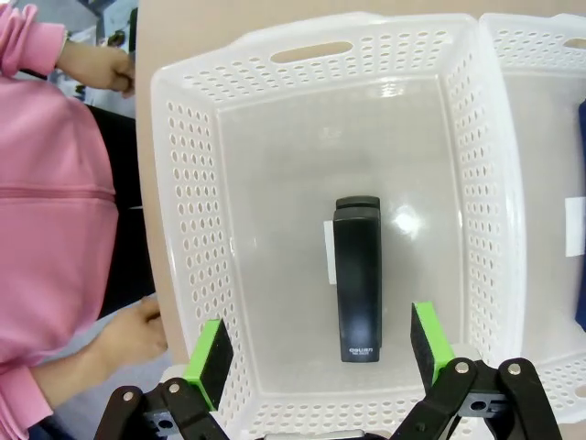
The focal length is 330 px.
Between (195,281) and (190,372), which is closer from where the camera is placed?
(190,372)

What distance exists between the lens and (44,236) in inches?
10.99

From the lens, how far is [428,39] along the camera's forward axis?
6.99 inches

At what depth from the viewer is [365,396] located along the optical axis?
258 millimetres

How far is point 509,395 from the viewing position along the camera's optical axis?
0.075m

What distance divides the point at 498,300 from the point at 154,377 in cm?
162.6

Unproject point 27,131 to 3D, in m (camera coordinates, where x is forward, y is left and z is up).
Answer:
(0.256, 0.277, 0.097)

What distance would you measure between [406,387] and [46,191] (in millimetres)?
401

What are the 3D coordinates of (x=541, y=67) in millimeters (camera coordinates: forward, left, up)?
(198, -206, 131)

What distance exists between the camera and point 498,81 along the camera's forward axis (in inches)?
6.04

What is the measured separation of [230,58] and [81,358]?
1.199ft

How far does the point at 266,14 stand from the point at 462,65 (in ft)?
0.559

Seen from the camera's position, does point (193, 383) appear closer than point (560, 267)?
Yes

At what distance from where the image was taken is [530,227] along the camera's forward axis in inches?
8.70

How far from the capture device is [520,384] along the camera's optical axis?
0.076 metres

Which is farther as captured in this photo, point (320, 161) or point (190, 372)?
point (320, 161)

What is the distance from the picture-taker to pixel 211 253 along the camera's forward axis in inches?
9.59

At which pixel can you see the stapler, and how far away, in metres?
(356, 280), 0.203 metres
